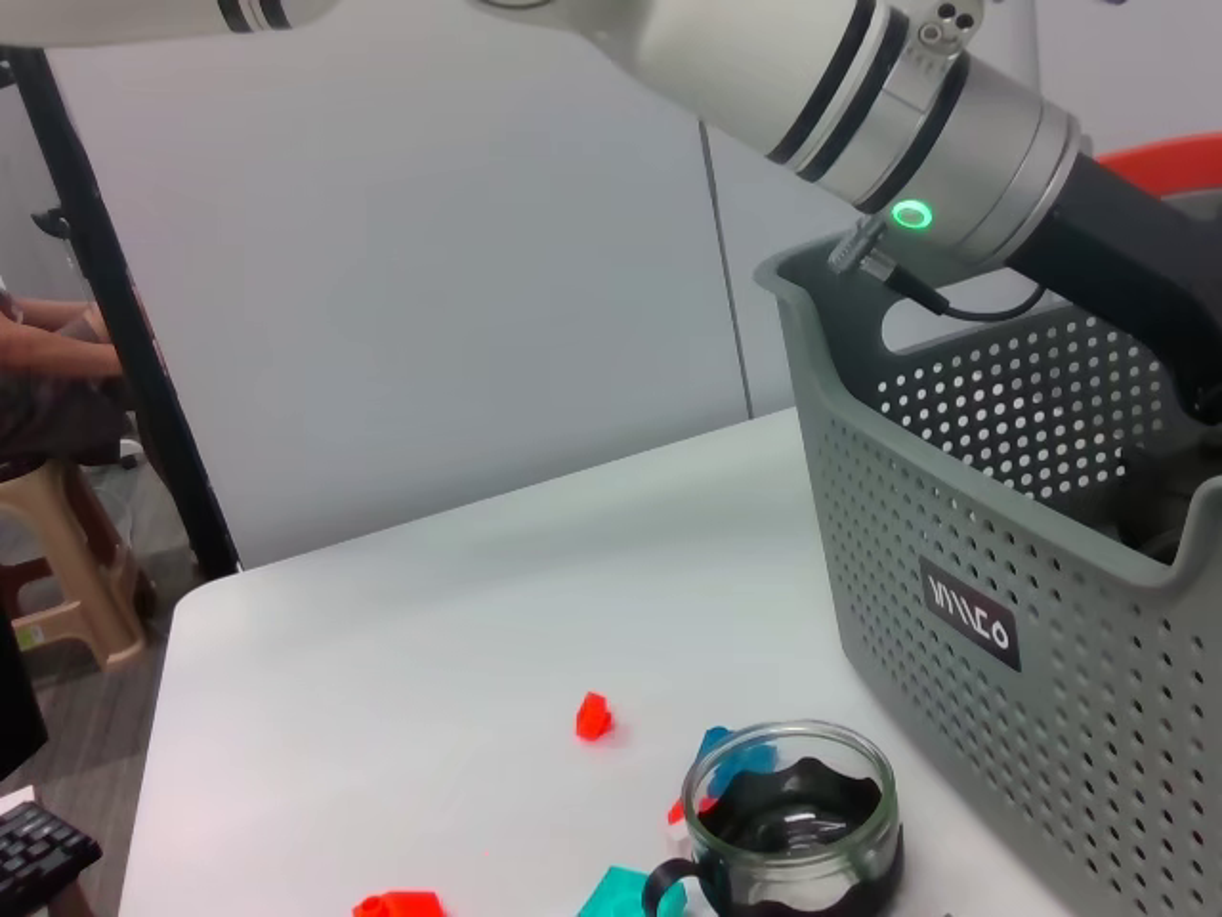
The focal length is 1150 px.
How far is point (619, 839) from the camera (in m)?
0.475
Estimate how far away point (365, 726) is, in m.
0.589
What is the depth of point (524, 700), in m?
0.581
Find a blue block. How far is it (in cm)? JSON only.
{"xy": [621, 879], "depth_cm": 43.6}
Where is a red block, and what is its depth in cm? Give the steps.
Location: (596, 721)
Edge pixels: (593, 692), (593, 740)
Size in pixels = 740 − 692 = 48 px
True size ≈ 2.2 cm
Depth = focal length × true size / size in pixels = 1150 × 2.2 / 48 = 52.7 cm
